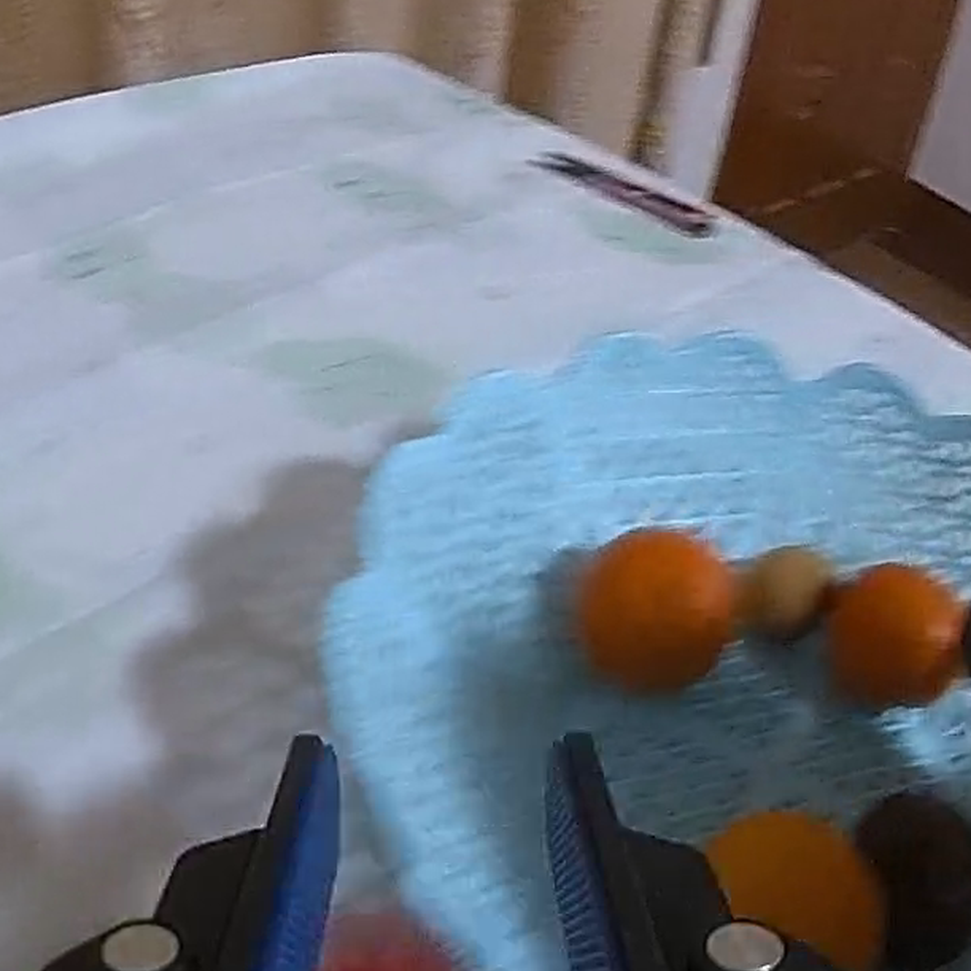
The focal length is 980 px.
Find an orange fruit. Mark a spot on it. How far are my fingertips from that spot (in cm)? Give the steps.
Where the fingertips would meet: at (438, 768), depth ~ 13.1 cm
Orange fruit: at (650, 593), depth ~ 22.5 cm
Ahead = object depth - fingertip depth = 22.5 - 13.1 = 9.4 cm
Right of the fingertips ~ 5.0 cm
Down from the fingertips ~ -1.6 cm
Straight-line distance = sqrt(ahead**2 + right**2 + down**2) = sqrt(9.4**2 + 5.0**2 + (-1.6)**2) = 10.8 cm
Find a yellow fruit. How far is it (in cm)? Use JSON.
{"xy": [790, 873], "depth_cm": 17.0}
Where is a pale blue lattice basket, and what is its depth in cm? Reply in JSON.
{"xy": [455, 673], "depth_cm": 21.3}
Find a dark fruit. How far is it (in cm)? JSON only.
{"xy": [932, 858], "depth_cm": 18.2}
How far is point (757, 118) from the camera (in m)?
1.563
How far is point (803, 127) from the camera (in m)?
1.715
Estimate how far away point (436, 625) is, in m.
0.214
